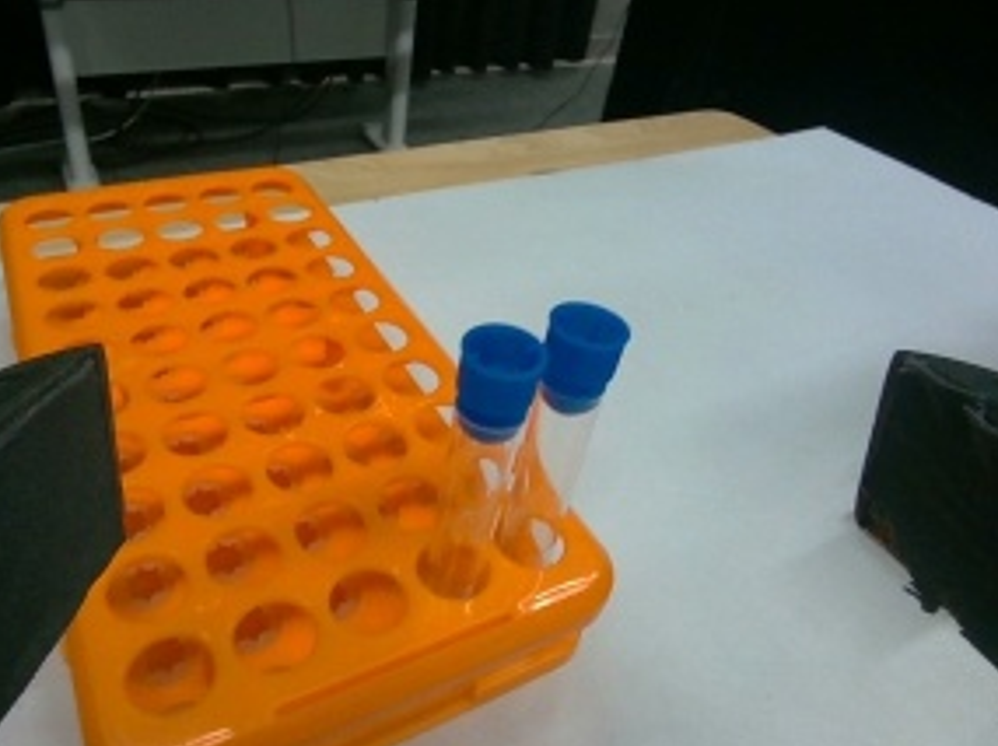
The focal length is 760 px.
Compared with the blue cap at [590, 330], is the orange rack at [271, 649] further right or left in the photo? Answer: Left.
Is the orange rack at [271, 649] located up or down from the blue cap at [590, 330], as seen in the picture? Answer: Down.
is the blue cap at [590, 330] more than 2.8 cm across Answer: No.
